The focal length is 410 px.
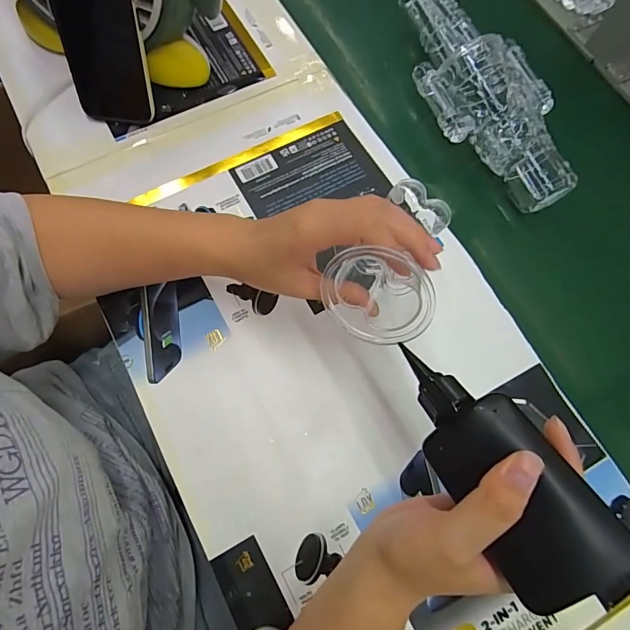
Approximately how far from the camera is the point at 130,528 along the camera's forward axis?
0.308 metres

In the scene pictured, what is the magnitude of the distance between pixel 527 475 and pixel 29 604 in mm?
264

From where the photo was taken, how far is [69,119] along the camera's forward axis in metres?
0.430

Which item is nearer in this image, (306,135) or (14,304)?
(14,304)

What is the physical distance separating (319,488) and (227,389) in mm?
116

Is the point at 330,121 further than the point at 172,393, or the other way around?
the point at 330,121

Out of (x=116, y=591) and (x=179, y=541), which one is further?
(x=179, y=541)

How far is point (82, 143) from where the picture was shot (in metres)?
0.424

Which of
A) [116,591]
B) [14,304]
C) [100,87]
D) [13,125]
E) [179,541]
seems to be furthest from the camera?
[13,125]

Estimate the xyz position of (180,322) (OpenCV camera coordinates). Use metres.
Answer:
(-0.127, 0.007, 0.374)

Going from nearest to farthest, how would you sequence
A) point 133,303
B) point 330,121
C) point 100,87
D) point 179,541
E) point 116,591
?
point 116,591 < point 133,303 < point 179,541 < point 330,121 < point 100,87

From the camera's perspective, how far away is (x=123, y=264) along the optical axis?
12.96 inches

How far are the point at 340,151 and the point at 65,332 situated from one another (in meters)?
0.395

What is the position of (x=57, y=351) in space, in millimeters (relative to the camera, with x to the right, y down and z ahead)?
(-324, 46, 493)

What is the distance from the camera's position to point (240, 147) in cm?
44.3

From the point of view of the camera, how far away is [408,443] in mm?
353

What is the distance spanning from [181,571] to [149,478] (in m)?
0.100

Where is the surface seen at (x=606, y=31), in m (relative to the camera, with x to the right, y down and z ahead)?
(0.332, -0.325, 0.509)

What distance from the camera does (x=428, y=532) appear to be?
0.682 ft

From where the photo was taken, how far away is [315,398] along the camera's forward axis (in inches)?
14.31

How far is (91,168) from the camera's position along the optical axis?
0.417 metres

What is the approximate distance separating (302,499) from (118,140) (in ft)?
1.325

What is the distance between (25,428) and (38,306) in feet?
0.417
